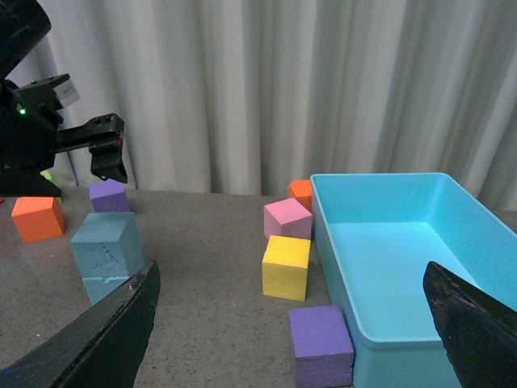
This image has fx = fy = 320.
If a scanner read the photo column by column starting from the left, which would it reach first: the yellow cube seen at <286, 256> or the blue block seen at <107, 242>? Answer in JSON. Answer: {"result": "the blue block"}
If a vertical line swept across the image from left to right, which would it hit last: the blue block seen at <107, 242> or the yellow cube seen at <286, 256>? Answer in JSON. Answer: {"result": "the yellow cube"}
